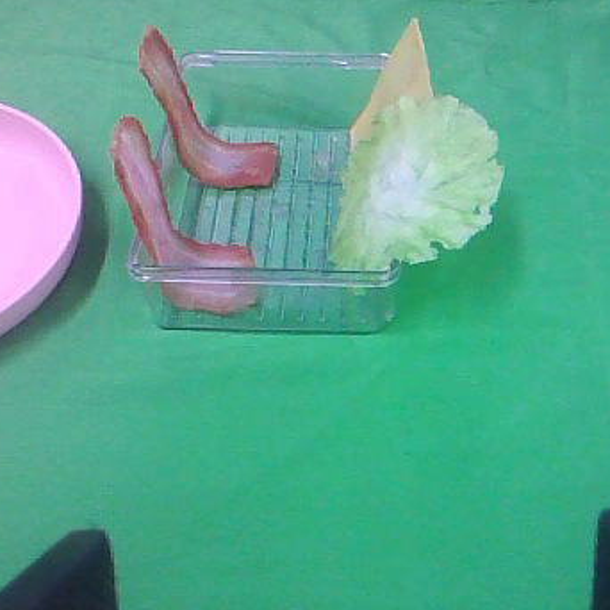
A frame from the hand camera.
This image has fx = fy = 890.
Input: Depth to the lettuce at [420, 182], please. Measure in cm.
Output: Roughly 44.6cm.
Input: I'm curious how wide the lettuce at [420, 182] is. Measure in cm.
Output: Roughly 8.5cm.
